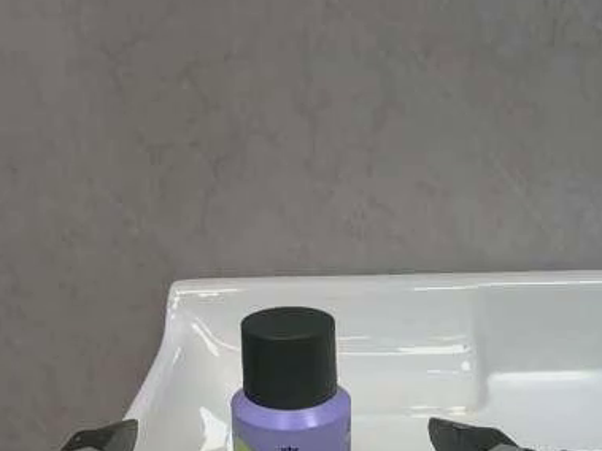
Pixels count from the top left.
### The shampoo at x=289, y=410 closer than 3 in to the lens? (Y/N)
N

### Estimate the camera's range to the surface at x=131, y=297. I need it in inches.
18.3 in

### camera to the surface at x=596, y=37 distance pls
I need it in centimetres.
43.2 cm

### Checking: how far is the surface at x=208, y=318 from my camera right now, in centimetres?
43.0 cm

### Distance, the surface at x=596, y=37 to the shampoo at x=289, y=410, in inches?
13.6 in

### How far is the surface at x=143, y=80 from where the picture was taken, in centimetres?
43.2 cm

